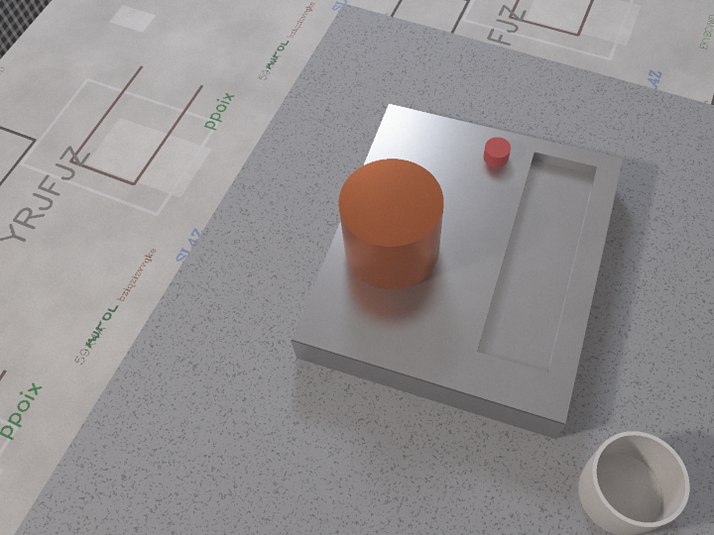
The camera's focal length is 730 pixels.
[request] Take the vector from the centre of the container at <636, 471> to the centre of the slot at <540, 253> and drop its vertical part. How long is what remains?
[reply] 125 millimeters
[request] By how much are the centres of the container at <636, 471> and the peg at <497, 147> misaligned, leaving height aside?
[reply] 193 millimeters
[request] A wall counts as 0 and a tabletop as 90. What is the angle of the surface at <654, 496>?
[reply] 90°
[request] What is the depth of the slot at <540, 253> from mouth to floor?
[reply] 8 millimeters
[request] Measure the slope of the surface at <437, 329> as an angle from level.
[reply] 0°
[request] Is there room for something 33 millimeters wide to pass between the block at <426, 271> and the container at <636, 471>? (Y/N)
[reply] N
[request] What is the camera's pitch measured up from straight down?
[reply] 28°
